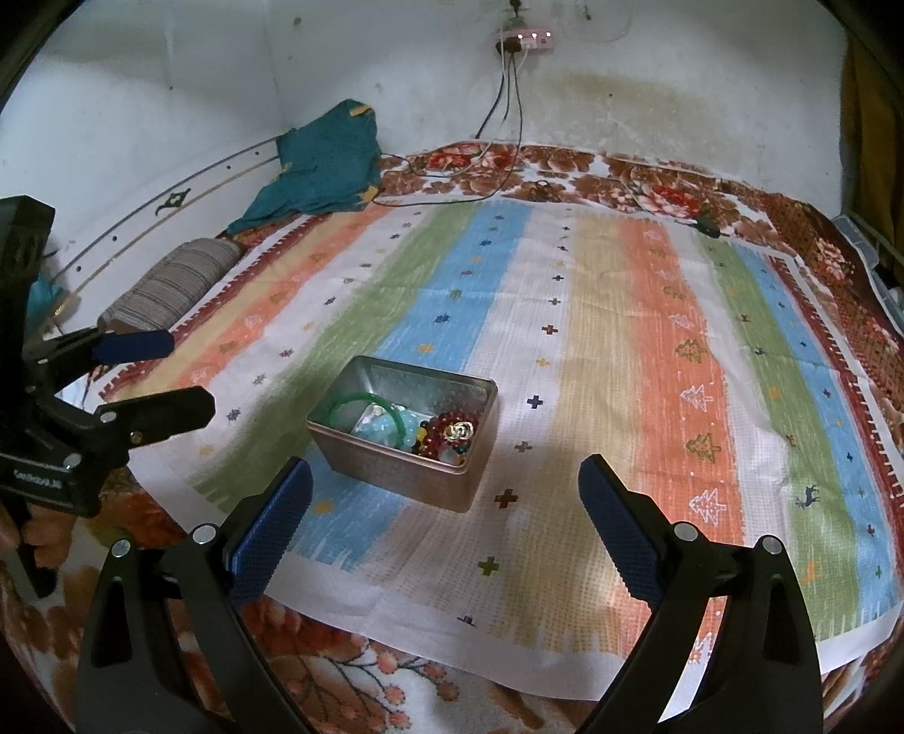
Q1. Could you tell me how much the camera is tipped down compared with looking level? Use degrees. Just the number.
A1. 45

